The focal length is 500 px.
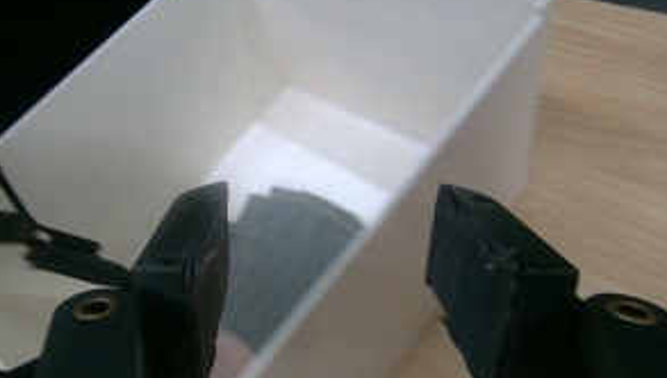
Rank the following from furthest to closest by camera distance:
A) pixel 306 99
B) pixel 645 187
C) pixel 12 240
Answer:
1. pixel 306 99
2. pixel 645 187
3. pixel 12 240

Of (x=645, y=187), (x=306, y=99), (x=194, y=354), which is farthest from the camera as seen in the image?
(x=306, y=99)

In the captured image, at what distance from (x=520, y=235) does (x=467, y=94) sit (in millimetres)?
226

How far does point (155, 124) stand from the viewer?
33.3 cm

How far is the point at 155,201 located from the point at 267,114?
11.8 centimetres

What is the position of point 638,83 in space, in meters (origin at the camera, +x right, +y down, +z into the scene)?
(0.204, -0.071, 0.357)

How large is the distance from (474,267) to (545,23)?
0.548ft

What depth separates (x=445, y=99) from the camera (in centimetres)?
31.0

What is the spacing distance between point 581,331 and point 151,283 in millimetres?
59

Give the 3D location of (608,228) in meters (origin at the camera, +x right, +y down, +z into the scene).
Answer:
(0.159, 0.023, 0.305)

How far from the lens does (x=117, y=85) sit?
0.983 feet

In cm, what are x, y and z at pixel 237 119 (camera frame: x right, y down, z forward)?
(-7.7, -5.6, 39.4)

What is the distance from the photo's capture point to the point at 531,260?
73mm

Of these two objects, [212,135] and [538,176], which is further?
[212,135]

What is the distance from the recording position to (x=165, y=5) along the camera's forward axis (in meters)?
0.305

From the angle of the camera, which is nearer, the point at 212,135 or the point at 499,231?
the point at 499,231

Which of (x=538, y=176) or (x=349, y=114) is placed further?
(x=349, y=114)

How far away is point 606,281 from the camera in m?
0.288

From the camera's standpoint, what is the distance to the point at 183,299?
0.224 ft

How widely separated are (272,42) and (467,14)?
0.179 m

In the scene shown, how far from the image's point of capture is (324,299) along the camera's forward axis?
0.168 m

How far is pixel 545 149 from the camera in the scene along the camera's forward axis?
0.344m

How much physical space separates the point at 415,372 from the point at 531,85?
0.163 meters
